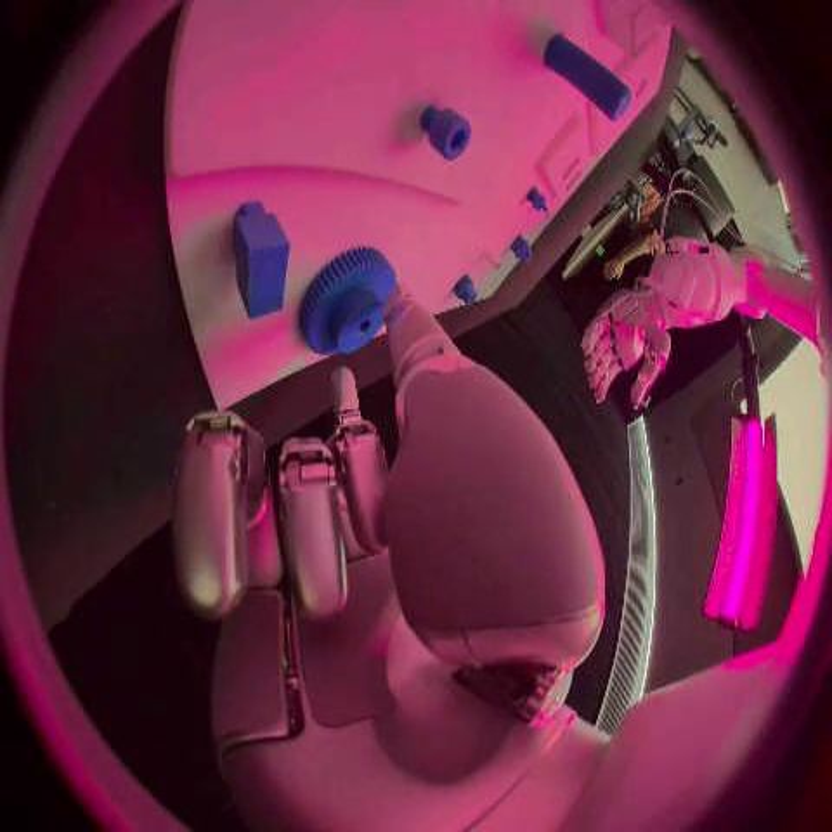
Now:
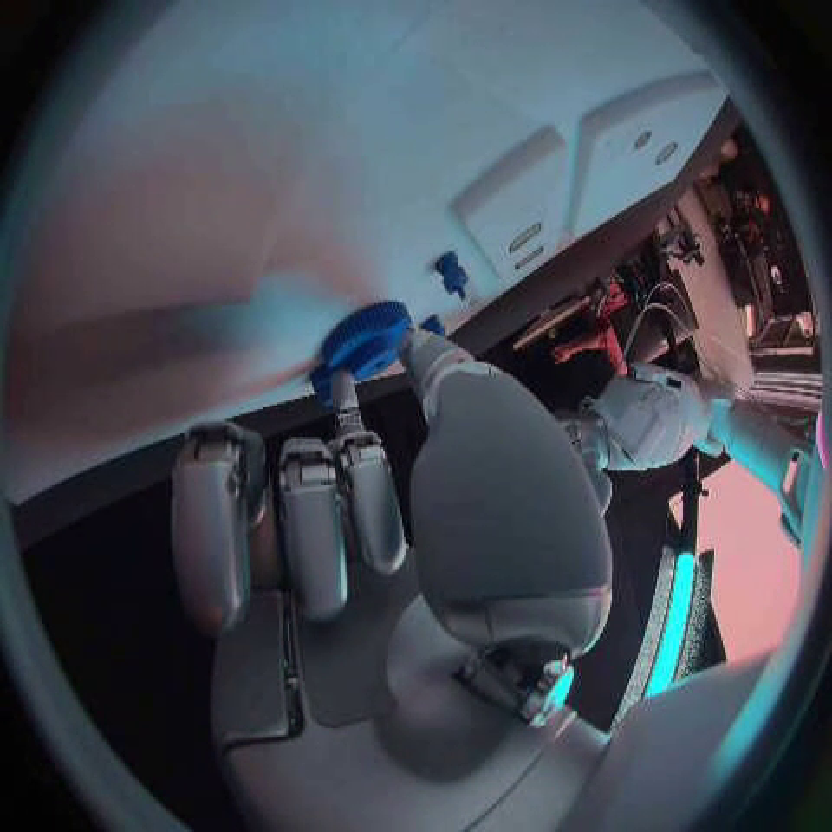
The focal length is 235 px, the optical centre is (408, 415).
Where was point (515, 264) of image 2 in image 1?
[566, 185]
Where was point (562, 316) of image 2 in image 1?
[605, 229]
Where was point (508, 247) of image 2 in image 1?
[563, 175]
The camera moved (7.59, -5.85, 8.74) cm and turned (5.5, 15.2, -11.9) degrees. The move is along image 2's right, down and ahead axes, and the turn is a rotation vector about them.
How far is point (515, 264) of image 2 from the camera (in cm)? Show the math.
In image 1: (566, 185)
Lens distortion: too large to triangulate
Estimated depth ≈ 14.7 cm
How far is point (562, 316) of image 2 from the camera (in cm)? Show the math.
In image 1: (605, 229)
Lens distortion: too large to triangulate
Estimated depth ≈ 127.5 cm
